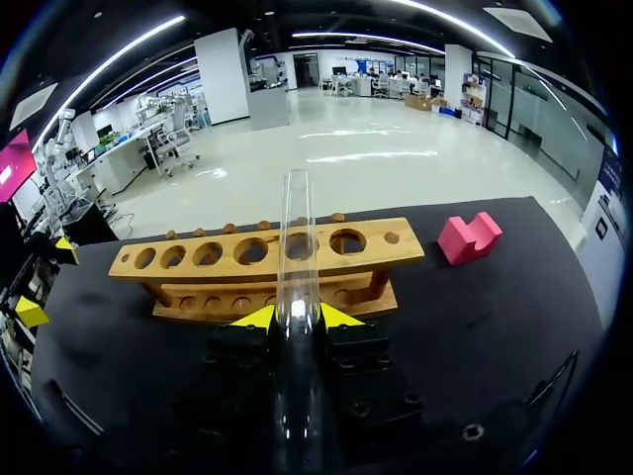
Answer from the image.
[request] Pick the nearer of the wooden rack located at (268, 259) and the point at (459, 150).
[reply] the wooden rack located at (268, 259)
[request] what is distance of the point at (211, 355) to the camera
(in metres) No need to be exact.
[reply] 0.07 metres
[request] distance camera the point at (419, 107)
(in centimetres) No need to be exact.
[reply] 429 centimetres
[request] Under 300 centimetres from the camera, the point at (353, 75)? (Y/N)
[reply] N
